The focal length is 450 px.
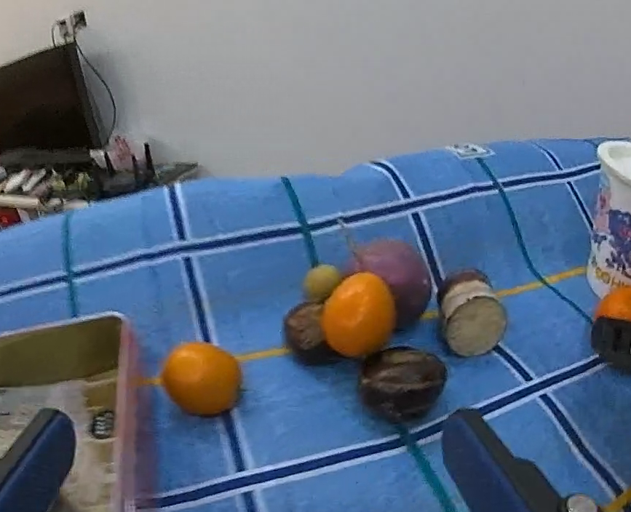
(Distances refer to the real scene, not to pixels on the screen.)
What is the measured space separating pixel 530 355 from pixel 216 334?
0.609 feet

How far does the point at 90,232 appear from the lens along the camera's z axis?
27.0 centimetres

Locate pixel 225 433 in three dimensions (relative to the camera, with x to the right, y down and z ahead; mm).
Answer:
(-42, 85, 200)

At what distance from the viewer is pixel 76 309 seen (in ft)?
0.811

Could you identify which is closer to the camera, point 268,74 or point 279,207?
point 279,207

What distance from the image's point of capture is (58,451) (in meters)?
0.085

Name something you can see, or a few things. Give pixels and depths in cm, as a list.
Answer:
- purple fruit (397, 270): 23.8 cm
- lone orange (201, 377): 19.9 cm

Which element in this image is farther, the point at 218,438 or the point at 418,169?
the point at 418,169

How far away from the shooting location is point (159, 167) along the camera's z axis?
1.537 metres

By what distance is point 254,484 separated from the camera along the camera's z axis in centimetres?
17.4

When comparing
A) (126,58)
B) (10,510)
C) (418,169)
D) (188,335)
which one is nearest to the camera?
(10,510)

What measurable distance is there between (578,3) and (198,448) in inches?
47.98

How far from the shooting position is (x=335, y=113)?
4.168 feet

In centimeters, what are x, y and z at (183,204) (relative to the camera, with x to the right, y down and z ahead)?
(-8.7, -3.5, 28.5)

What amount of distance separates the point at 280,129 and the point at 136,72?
597mm

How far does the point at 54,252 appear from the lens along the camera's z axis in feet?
0.854

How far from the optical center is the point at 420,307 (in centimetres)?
24.2

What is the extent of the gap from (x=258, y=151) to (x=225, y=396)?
4.264 feet
